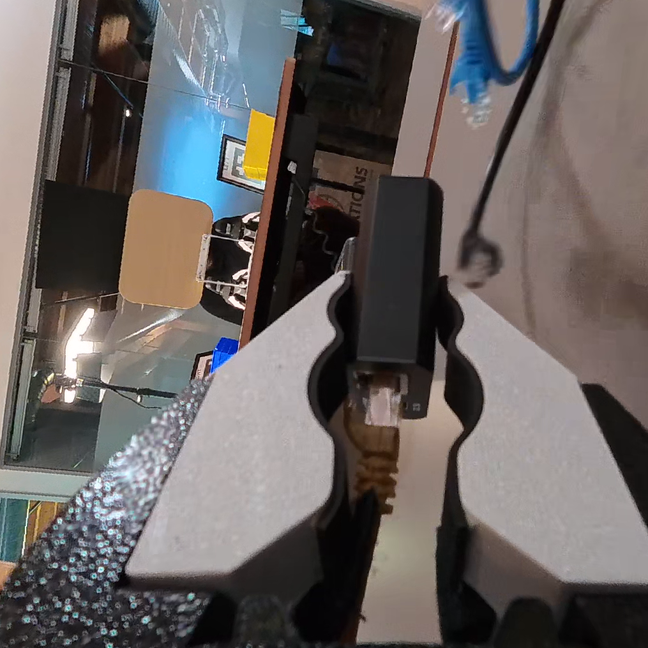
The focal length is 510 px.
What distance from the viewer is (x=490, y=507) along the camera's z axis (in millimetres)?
68

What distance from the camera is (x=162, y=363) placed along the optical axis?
154.56 inches

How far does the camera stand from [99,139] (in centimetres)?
379.5

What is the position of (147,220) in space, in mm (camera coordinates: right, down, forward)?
(-506, -307, 1625)

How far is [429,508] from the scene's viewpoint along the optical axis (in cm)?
29.9

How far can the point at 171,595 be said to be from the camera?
6.3 centimetres

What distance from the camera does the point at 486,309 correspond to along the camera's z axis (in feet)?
0.361

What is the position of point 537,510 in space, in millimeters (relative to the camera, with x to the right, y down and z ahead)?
(30, 26, 67)

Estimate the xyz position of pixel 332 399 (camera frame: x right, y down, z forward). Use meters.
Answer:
(0.003, 0.016, 0.106)

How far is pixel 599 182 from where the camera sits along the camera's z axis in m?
0.183

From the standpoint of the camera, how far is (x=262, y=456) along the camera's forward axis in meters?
0.080

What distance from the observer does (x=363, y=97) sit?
154.54 inches
